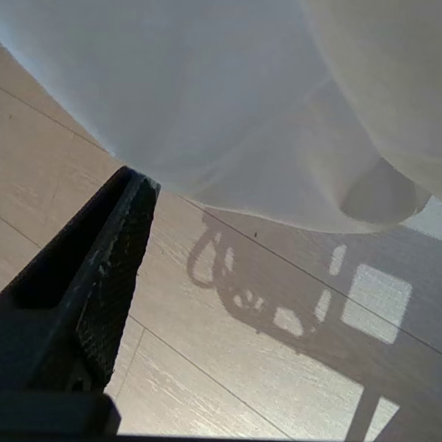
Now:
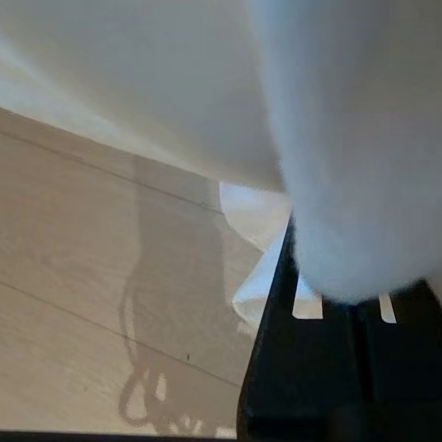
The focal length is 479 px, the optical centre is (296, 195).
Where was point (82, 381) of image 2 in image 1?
[157, 242]
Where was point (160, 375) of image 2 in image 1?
[228, 249]
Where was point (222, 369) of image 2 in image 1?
[285, 248]
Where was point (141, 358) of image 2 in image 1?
[210, 228]
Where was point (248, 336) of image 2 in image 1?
[314, 218]
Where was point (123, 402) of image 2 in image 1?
[191, 267]
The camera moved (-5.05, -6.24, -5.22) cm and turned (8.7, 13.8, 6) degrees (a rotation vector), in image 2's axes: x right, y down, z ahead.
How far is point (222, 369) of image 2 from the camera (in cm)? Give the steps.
Match in image 1: (285, 248)
Lens distortion: small
Without the rotation = (285, 248) rotated by (-8.7, -13.8, -6) degrees = (175, 334)
Shift in x = 175 - 222 = -47 px
Pixels from centre = 175 - 296 = -121 px
Depth = (focal length × move right - pixels from centre × move ahead) / shift = (479 × (-5.05) - (-121) × (-5.22)) / (-47) = (-2418.95 - 631.62) / (-47) = -3050.57 / (-47) = 64.9 cm
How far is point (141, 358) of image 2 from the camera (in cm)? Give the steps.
Match in image 1: (210, 228)
Lens distortion: small
Without the rotation = (210, 228) rotated by (-8.7, -13.8, -6) degrees = (88, 324)
Shift in x = 88 - 141 = -53 px
Pixels from centre = 88 - 296 = -208 px
Depth = (focal length × move right - pixels from centre × move ahead) / shift = (479 × (-5.05) - (-208) × (-5.22)) / (-53) = (-2418.95 - 1085.76) / (-53) = -3504.71 / (-53) = 66.1 cm
